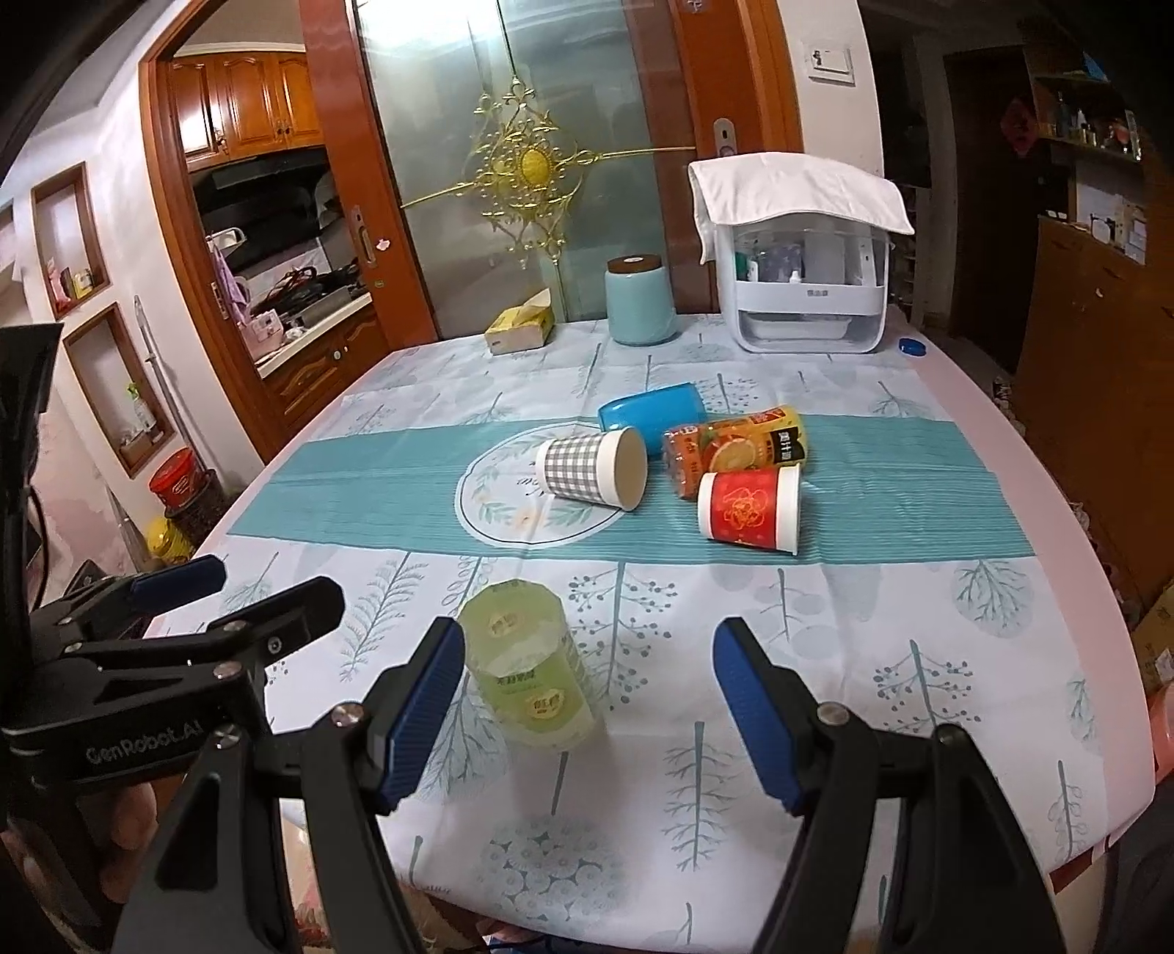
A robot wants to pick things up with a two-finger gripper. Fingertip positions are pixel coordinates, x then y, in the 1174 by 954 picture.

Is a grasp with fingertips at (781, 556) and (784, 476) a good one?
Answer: Yes

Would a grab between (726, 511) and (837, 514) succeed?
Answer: No

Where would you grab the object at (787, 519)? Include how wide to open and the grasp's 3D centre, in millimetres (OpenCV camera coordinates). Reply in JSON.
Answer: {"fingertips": [[693, 498], [803, 514]], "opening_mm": 89, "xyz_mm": [123, 0, 333]}

